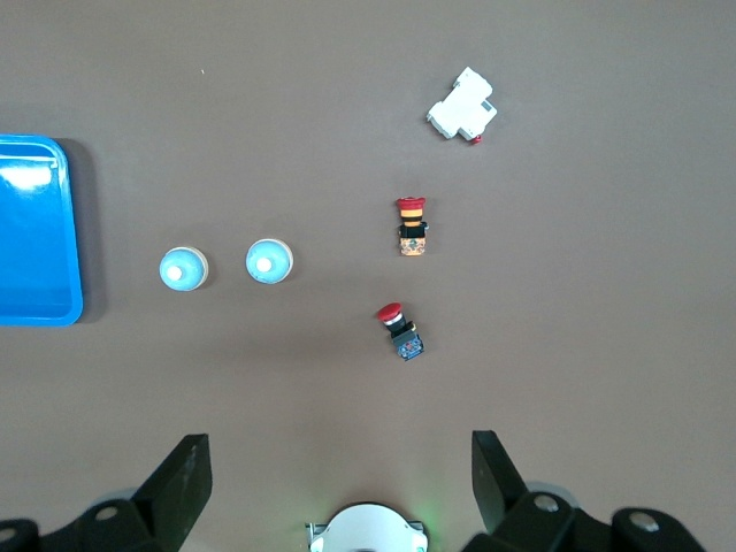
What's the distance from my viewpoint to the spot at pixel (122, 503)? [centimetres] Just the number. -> 10.8
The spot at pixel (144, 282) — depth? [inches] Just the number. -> 25.7
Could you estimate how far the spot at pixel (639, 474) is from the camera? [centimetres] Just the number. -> 69.2
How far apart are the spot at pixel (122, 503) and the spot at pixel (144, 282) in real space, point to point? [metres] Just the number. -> 0.611
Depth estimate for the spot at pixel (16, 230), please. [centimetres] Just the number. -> 63.5
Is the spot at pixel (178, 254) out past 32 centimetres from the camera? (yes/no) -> yes
